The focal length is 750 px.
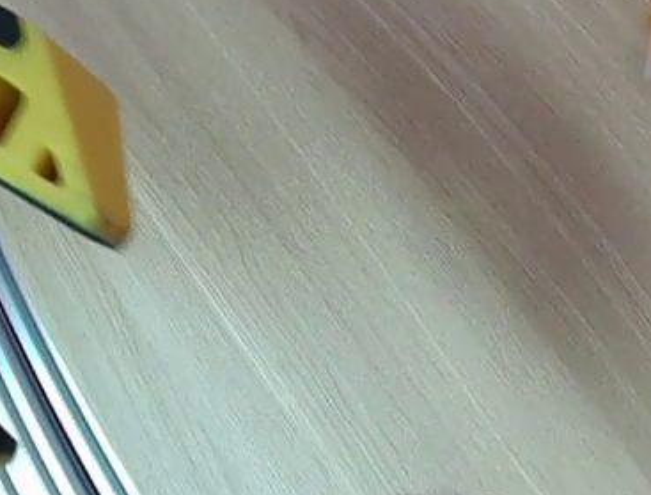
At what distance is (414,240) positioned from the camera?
0.397 metres

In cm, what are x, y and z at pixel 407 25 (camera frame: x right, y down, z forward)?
(4.9, -13.0, 42.5)

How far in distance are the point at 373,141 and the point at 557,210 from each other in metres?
0.109

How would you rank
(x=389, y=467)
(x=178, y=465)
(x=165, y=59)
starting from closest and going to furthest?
(x=389, y=467), (x=178, y=465), (x=165, y=59)

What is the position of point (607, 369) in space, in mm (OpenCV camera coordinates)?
(145, 62, 359)

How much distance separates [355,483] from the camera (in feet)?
1.234

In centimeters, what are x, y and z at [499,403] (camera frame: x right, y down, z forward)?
(8.9, 7.9, 36.9)

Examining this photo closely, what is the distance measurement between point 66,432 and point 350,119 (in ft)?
0.817

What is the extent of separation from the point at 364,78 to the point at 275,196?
0.085 m

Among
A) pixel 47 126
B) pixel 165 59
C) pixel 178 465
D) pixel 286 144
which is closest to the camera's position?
pixel 47 126

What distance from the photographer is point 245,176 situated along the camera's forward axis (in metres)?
0.427

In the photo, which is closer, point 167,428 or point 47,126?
point 47,126

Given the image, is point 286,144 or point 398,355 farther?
point 286,144

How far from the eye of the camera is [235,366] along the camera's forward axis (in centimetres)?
40.4

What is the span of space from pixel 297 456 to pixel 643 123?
26.2cm

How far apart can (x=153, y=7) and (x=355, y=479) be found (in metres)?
0.322

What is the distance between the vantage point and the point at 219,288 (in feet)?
1.365

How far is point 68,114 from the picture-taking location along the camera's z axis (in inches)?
4.37

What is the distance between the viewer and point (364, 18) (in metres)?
0.432

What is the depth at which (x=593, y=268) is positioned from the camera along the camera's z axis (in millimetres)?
372

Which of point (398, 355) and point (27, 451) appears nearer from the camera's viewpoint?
point (398, 355)

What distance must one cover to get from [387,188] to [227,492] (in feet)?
0.612

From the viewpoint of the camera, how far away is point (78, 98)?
0.384 ft
